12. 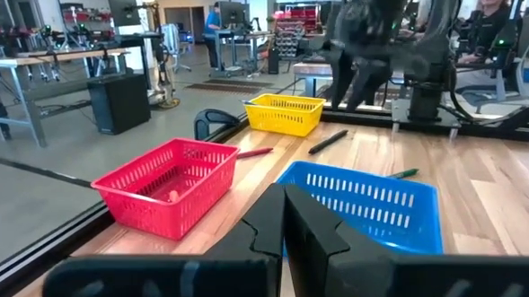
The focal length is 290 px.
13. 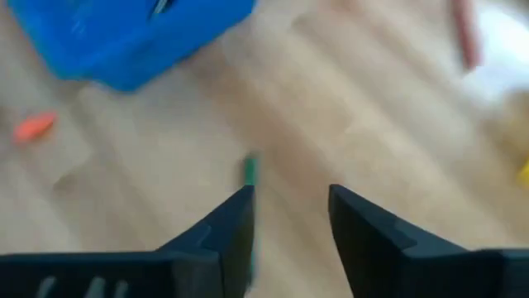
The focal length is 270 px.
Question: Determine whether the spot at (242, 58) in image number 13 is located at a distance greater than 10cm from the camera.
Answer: yes

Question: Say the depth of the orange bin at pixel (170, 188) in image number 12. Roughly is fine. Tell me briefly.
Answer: 40cm.

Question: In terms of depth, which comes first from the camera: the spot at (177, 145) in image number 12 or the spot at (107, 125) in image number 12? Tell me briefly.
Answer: The spot at (177, 145) in image number 12.

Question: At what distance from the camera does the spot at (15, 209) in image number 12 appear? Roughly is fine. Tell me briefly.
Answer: Estimated at 181cm.

